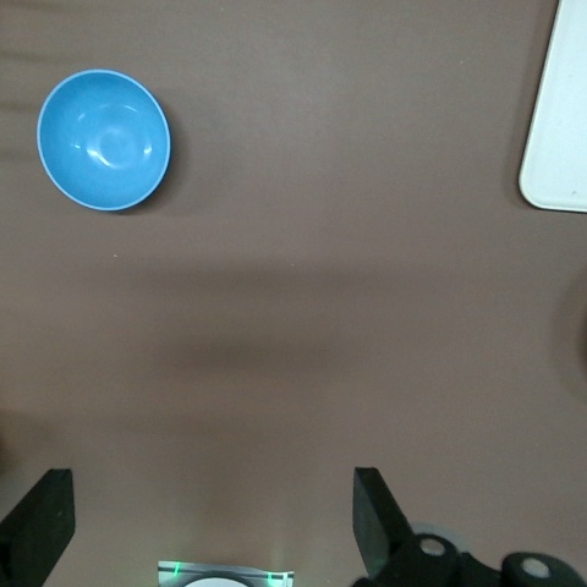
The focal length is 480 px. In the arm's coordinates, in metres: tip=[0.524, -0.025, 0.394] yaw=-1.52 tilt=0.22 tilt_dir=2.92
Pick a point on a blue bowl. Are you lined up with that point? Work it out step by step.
Blue bowl: pixel (103, 135)
Going straight down, the gripper lands at: (255, 251)
Error right in the picture ~ -0.161 m
Error up in the picture ~ 0.129 m
Picture right, in the arm's axes = (cos(yaw), sin(yaw)) = (cos(-1.52), sin(-1.52)) = (0.051, -0.999)
Picture up, in the arm's axes = (-sin(yaw), cos(yaw)) = (0.999, 0.051)
Move = error right * picture right + error up * picture up = -0.161 * (0.051, -0.999) + 0.129 * (0.999, 0.051) = (0.121, 0.167) m
New position = tip + move = (0.524, -0.025) + (0.121, 0.167) = (0.645, 0.142) m
Length of the move = sqrt(0.121**2 + 0.167**2) = 0.206 m
Lined up (within 0.02 m)? 0.206 >= 0.02, so no
